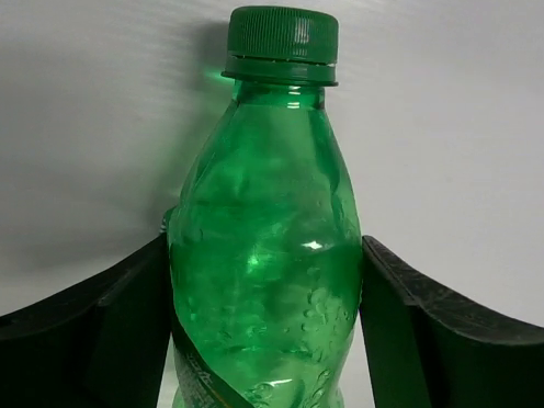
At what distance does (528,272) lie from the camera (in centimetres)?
23.1

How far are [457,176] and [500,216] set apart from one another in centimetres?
4.0

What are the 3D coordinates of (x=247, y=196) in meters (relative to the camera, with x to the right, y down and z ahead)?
(-0.006, -0.002, 0.109)

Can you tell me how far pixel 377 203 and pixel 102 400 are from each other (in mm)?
127

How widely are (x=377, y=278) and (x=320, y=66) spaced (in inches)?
2.24

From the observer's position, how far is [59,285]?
149mm

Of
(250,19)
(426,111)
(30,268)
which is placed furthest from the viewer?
(426,111)

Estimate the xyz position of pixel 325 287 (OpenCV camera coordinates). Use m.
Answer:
(0.014, 0.022, 0.114)

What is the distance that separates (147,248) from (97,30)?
65mm

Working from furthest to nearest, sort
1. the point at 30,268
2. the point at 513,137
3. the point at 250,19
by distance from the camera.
the point at 513,137, the point at 30,268, the point at 250,19

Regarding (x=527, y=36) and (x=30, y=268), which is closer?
(x=30, y=268)

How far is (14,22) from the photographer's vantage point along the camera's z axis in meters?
0.12

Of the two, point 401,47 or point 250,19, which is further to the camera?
point 401,47

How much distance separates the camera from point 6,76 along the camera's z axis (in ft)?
0.40

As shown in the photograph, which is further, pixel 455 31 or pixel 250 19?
pixel 455 31

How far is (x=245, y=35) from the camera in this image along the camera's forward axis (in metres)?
0.11

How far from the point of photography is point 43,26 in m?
0.12

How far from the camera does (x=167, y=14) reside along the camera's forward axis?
12.7cm

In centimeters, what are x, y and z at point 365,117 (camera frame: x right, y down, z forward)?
(3.6, -3.3, 16.2)

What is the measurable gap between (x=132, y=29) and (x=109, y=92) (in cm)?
2.0

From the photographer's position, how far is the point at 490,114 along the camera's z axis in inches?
7.12

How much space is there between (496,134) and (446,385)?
0.501 ft

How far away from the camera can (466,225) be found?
201 millimetres
